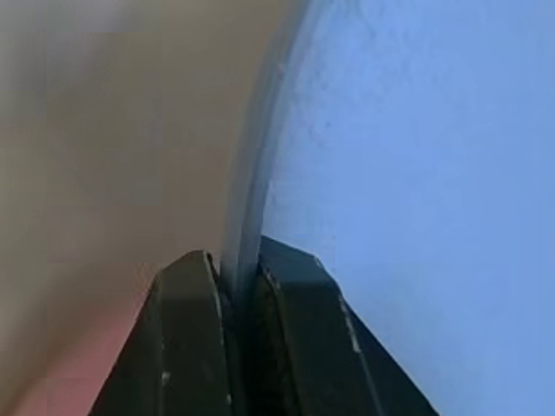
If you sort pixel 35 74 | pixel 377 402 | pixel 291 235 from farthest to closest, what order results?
pixel 35 74
pixel 291 235
pixel 377 402

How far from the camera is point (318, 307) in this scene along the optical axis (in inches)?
3.00

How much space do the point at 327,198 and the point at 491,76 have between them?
1.65 inches

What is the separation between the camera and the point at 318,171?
0.113 meters

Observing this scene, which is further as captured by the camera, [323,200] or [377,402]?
[323,200]

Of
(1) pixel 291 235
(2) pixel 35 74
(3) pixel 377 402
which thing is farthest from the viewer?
(2) pixel 35 74

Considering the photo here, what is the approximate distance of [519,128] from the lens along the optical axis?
0.140 metres

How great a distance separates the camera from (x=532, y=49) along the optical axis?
0.141 meters

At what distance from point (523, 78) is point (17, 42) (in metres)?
0.123

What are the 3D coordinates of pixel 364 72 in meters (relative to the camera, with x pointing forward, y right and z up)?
(0.117, 0.013, 0.021)

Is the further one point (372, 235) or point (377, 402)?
point (372, 235)

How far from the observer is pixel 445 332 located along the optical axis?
0.432 ft

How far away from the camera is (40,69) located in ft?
0.615

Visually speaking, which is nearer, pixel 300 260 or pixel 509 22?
pixel 300 260

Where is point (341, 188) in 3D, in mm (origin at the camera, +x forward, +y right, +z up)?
(116, 10, 3)

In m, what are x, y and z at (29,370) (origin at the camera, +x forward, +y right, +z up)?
(0.175, -0.064, -0.042)

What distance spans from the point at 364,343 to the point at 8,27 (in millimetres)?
147

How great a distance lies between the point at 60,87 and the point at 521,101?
0.117m

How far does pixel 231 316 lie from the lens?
80 mm

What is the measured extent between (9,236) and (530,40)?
0.414 ft

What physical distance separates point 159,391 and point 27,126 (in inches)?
5.38

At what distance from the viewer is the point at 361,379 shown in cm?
6.9

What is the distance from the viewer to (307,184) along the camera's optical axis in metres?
0.112
